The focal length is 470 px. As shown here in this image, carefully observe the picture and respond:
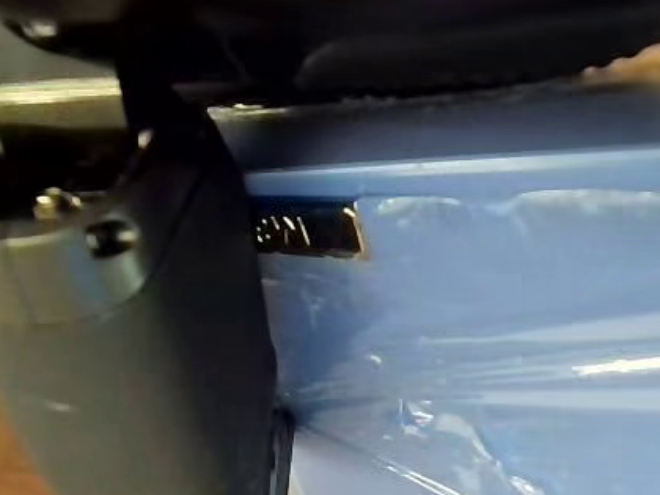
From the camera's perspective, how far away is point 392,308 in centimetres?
6.8

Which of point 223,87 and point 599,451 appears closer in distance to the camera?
point 223,87

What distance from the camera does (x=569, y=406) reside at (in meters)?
0.071

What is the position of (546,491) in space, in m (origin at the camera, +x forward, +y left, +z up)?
(0.080, -0.037, -0.042)

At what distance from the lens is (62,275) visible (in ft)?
0.135

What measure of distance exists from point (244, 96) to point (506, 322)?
0.147 feet

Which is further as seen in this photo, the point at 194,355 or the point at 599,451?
the point at 599,451

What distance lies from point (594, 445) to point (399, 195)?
5.2 centimetres

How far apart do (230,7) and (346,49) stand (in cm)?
1.1

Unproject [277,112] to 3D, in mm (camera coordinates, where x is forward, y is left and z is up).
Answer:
(71, 8, 20)

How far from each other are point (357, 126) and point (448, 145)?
1.3 centimetres

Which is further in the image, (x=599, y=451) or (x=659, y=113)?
(x=599, y=451)

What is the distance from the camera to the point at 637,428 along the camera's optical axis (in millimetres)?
69

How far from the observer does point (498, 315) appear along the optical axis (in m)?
0.063

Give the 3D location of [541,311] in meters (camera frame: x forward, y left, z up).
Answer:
(0.061, -0.028, -0.008)

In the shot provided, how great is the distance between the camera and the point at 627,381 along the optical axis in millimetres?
65

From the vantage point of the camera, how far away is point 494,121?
0.055 metres

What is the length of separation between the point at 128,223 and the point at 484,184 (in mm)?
37

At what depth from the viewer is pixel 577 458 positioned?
0.246ft

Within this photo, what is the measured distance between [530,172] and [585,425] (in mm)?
45

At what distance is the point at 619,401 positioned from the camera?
6.7 centimetres
